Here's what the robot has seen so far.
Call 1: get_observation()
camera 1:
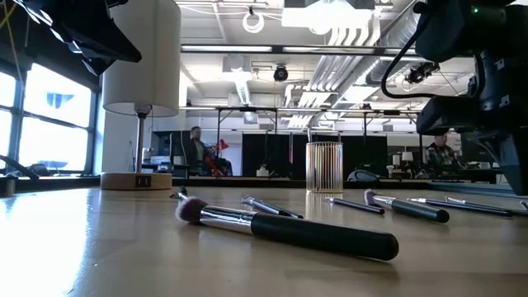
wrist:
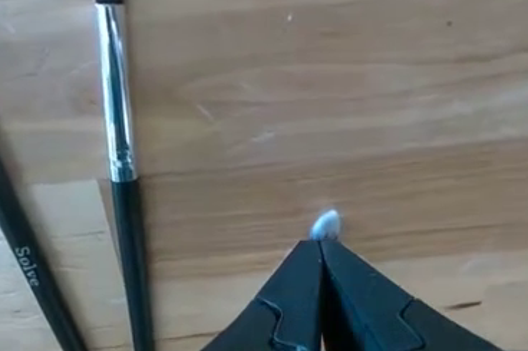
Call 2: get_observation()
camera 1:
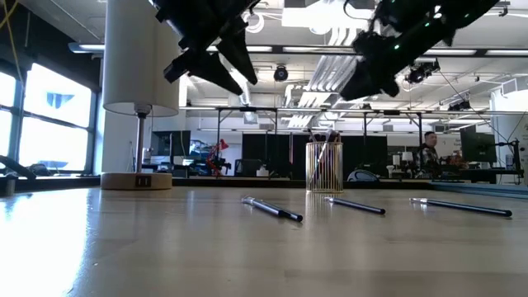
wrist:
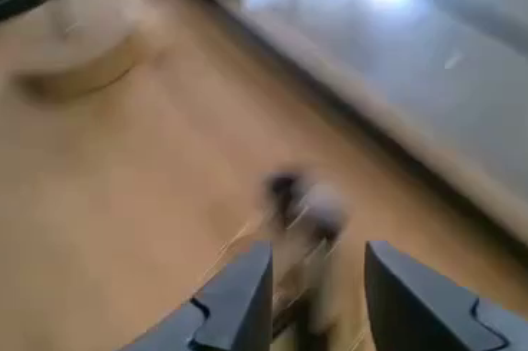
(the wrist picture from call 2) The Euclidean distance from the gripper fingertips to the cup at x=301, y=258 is ten centimetres.
